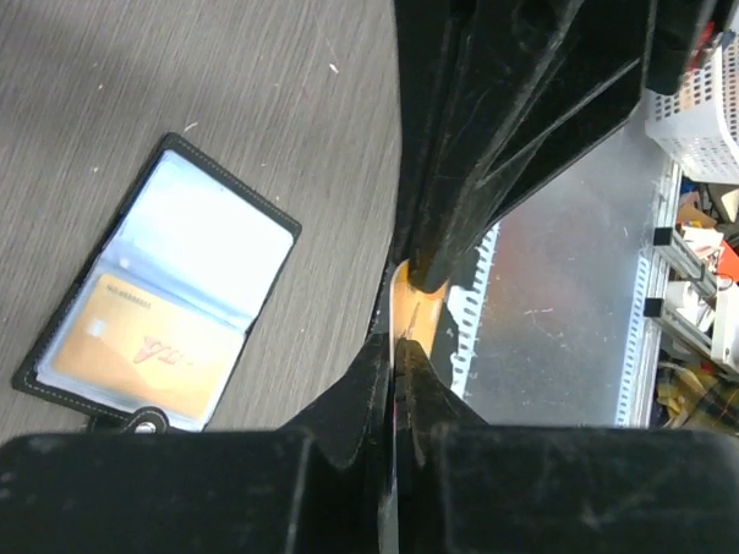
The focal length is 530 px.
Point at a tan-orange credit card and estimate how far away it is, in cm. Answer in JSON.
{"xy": [148, 350], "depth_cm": 29.3}
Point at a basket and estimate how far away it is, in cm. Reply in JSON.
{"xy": [706, 124], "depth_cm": 68.0}
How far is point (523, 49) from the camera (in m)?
0.095
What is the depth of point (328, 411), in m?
0.088
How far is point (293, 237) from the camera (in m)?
0.361
